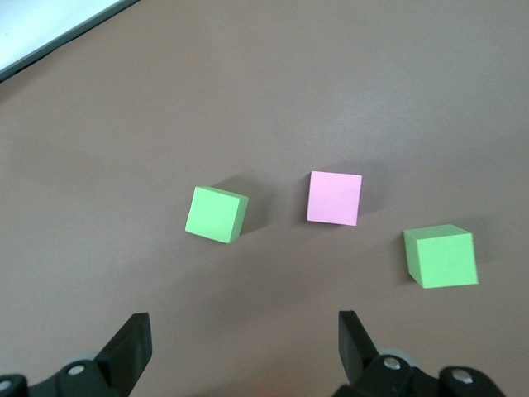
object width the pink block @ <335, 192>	6 cm
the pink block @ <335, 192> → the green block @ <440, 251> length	14 cm
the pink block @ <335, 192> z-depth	38 cm
